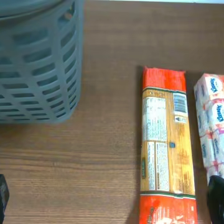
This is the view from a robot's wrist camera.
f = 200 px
Horizontally, the orange pack at (165, 143) is offset from the gripper to the right.
Along the tool axis, the orange pack at (165, 143) sits beyond the tool tip by 20.5 cm.
